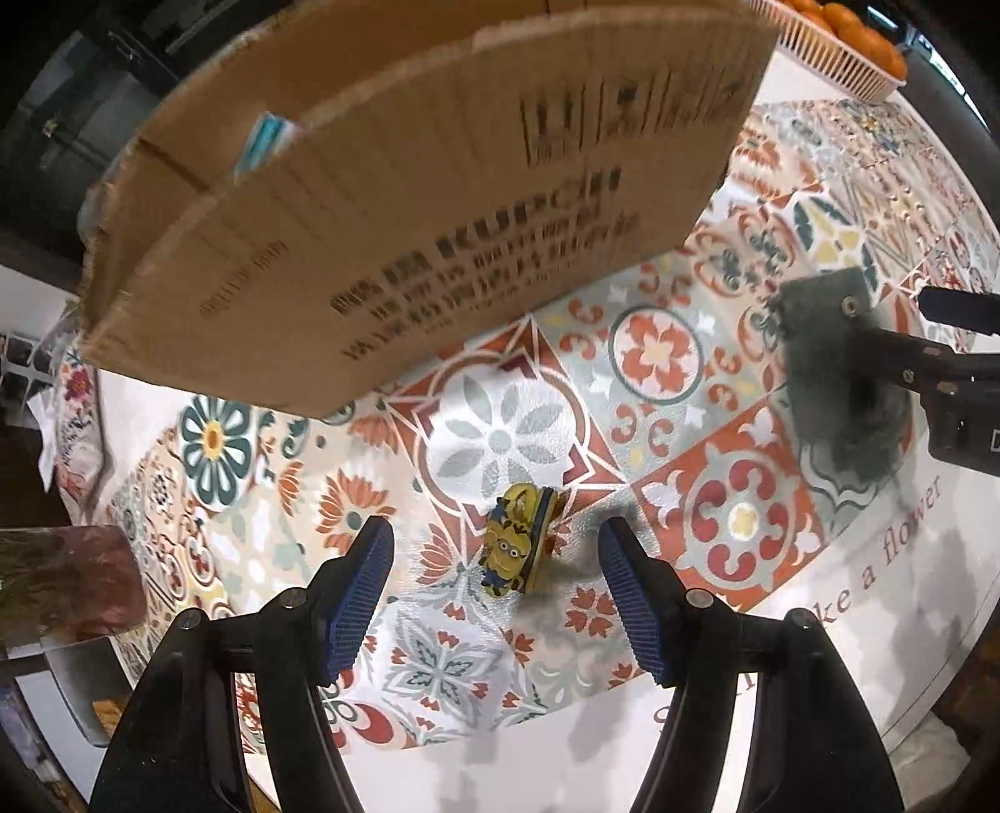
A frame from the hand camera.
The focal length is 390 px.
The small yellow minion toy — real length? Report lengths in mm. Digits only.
55

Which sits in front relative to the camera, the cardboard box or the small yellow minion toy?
cardboard box

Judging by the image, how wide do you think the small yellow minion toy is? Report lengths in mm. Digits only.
28

